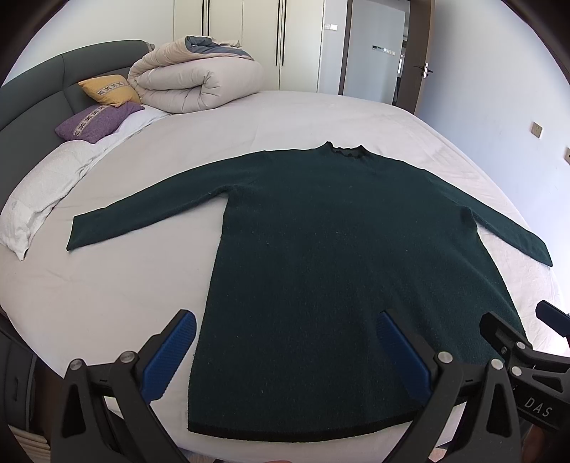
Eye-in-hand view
- What depth does the camera see the white bed at (125, 285) at (inches)?
= 9.1
- Point (266, 303) or the rolled duvet at (200, 82), which one's closer?
= point (266, 303)
- Pick the farther one: the wide bed at (321, 118) or point (291, 218).
= wide bed at (321, 118)
- Please verify whether the lens is less than 8 inches from point (211, 208). Reply YES or NO.
= NO
- Which is closer to where the photo was taken from, point (337, 76) or point (273, 110)?
= point (273, 110)
- Which is at less depth: point (357, 332) or point (470, 188)?
= point (357, 332)
- What is the Euclidean distance between the rolled duvet at (200, 82) and point (211, 208) (inches)?
= 33.7
